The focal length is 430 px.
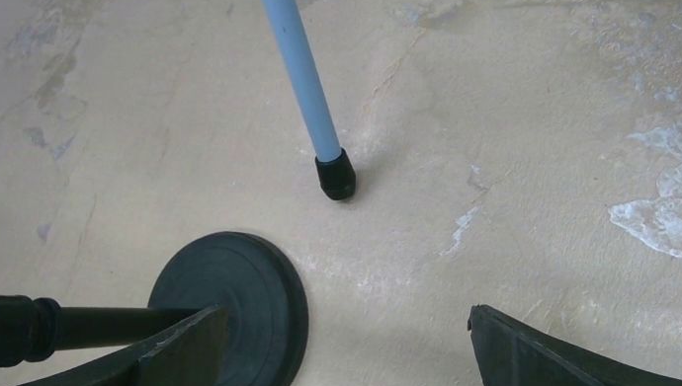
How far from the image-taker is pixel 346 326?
8.92 inches

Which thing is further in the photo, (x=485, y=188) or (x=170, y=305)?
(x=170, y=305)

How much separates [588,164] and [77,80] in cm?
40.4

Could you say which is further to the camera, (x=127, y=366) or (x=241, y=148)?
(x=241, y=148)

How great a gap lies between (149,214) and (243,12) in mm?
161

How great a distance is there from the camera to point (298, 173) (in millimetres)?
264

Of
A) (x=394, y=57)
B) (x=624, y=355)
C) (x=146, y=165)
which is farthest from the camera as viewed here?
(x=146, y=165)

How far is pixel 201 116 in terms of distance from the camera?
12.22 inches

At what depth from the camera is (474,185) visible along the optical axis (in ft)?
0.71

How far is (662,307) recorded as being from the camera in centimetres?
17.0

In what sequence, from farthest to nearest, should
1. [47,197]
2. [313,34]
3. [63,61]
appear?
1. [63,61]
2. [47,197]
3. [313,34]

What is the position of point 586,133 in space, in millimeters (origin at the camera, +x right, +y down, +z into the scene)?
(117, -28, 201)

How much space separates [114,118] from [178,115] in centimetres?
7.0

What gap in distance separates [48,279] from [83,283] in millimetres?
41

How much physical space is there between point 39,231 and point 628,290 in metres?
0.41

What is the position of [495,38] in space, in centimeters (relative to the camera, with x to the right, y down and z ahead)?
(8.4, -8.3, 23.2)

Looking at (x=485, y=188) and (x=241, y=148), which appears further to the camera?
(x=241, y=148)

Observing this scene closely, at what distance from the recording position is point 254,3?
0.32 meters

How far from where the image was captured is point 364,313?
22.4 cm

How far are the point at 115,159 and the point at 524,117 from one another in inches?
11.62

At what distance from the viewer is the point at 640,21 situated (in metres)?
0.20

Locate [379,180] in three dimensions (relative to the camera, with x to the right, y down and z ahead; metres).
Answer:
(0.021, -0.007, 0.240)

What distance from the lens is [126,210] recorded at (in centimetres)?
31.9
